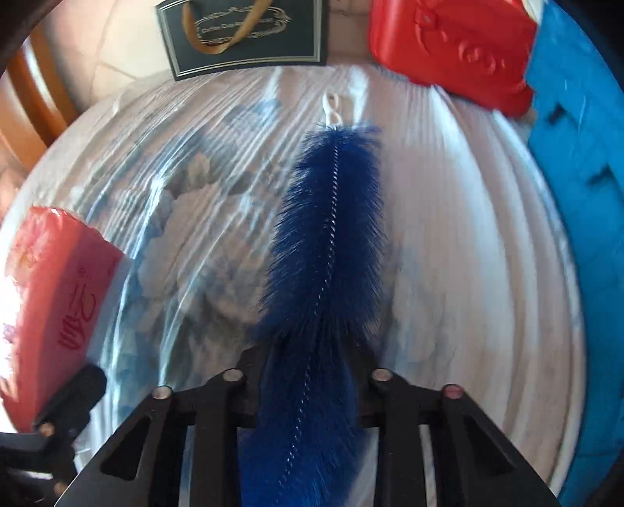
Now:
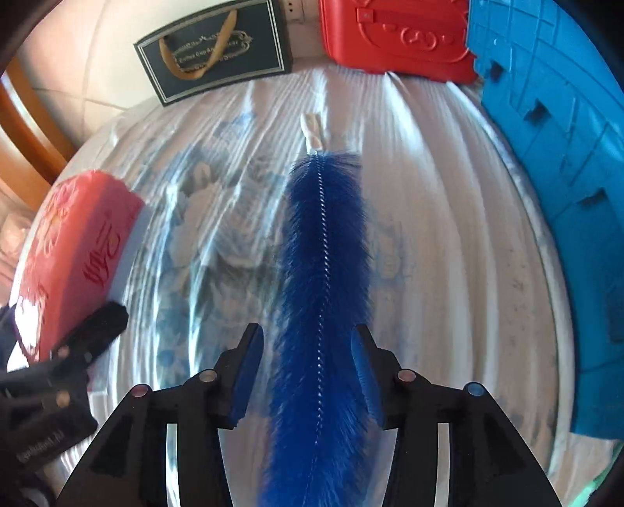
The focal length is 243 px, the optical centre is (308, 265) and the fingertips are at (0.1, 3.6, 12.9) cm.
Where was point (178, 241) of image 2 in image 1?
[153, 261]
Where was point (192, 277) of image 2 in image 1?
[166, 320]
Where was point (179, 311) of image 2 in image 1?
[147, 359]
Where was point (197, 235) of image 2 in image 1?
[178, 258]
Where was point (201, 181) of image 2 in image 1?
[195, 179]
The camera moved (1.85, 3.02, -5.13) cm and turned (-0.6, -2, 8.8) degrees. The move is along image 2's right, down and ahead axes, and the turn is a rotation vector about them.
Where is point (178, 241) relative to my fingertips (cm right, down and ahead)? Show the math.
Same point in image 1: (153, 261)
Lens distortion: too large to triangulate
Depth ≈ 18.3 cm
Right of the camera ≈ -10.9 cm
Down from the camera ≈ -2.0 cm
Offset = (right, down, depth) - fingertips = (-10.9, -2.0, 18.3) - (0.1, 3.6, 12.9) = (-11.0, -5.6, 5.4) cm
Between the fingers? no
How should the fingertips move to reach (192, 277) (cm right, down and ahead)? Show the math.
Same point in image 1: (166, 320)
Lens distortion: too large to triangulate
Depth ≈ 16.9 cm
Right of the camera ≈ -8.8 cm
Down from the camera ≈ 0.9 cm
Offset = (right, down, depth) - fingertips = (-8.8, 0.9, 16.9) - (0.1, 3.6, 12.9) = (-8.9, -2.7, 4.0) cm
Between the fingers? no
